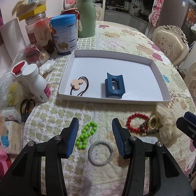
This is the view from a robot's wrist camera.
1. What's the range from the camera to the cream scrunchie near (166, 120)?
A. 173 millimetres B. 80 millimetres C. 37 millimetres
A
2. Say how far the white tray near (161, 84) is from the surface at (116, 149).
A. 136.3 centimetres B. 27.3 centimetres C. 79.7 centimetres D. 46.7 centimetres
B
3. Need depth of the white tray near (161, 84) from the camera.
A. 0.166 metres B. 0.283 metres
B
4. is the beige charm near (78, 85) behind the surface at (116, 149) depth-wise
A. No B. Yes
B
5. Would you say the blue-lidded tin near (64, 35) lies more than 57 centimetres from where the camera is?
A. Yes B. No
B
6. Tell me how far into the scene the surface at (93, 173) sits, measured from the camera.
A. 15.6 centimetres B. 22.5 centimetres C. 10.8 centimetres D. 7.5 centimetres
A
